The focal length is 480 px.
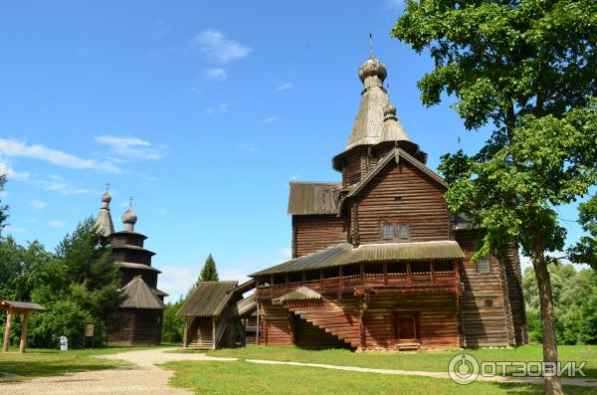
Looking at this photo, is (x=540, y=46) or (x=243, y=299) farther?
(x=243, y=299)

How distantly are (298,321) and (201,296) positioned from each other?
9.45m

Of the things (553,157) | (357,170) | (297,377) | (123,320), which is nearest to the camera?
(553,157)

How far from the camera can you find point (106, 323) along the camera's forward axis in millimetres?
44938

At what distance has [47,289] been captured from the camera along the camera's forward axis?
3838cm

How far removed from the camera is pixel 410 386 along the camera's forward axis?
13.9 meters

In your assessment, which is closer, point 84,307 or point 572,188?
point 572,188

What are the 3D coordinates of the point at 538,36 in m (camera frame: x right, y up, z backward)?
(6.54, 4.39, -13.09)

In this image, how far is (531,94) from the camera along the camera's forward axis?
1430 centimetres

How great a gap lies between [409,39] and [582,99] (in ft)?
18.1

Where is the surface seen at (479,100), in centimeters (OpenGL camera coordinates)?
(528, 282, -1407)

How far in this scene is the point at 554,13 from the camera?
1290 cm

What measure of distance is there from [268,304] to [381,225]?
1013cm

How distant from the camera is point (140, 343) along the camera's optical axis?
49750 millimetres

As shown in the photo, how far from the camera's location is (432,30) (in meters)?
14.8

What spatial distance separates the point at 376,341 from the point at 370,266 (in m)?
4.54

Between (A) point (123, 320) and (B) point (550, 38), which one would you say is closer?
(B) point (550, 38)

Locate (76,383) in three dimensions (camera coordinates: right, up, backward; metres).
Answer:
(-6.52, -5.45, -14.10)

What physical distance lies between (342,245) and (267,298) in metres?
6.66

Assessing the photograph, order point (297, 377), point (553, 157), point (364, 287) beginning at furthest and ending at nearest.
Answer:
point (364, 287), point (297, 377), point (553, 157)

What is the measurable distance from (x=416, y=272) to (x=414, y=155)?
1043cm

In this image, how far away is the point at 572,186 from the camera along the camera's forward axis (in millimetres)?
12508

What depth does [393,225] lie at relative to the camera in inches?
1206
